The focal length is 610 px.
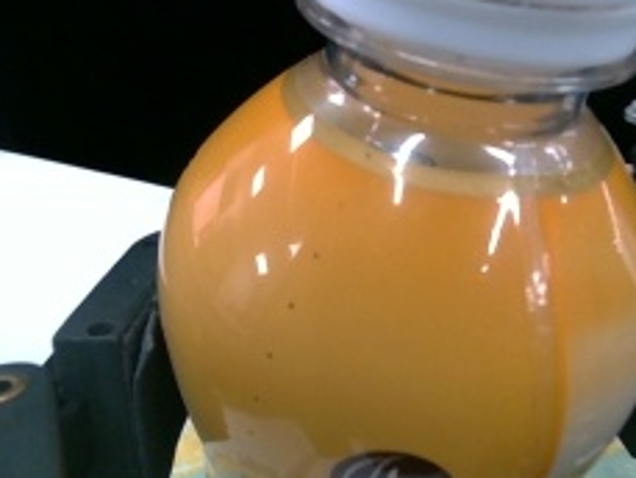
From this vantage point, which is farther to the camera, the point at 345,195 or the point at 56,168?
the point at 56,168

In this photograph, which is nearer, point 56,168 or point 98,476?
point 98,476

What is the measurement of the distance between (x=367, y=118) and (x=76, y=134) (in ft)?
4.891

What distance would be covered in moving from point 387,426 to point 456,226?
0.068ft

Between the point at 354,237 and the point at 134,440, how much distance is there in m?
0.038

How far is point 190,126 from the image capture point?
1.334 meters

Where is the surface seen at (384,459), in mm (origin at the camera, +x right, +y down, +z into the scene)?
(7, 22, 61)

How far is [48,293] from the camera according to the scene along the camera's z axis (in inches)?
16.13

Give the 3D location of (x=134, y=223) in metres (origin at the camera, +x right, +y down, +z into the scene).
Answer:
(-0.146, -0.012, 0.482)

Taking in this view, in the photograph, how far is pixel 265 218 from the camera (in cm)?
6.1

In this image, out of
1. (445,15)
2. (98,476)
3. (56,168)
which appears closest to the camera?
(445,15)

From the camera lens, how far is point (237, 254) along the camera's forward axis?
6.3 cm

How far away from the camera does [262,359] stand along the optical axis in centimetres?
6.1

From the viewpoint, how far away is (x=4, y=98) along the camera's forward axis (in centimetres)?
140.0

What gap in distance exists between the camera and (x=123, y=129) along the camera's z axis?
138.0 centimetres

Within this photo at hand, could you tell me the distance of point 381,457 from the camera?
61 millimetres

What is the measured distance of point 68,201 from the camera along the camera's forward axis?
496 millimetres

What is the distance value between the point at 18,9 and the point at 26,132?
29.4 cm

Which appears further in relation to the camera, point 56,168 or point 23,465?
point 56,168

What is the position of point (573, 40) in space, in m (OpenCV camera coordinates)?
(0.023, -0.018, 0.052)

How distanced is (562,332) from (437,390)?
0.013 meters

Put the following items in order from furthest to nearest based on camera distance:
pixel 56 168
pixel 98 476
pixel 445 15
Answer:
pixel 56 168
pixel 98 476
pixel 445 15

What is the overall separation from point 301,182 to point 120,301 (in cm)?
3.2
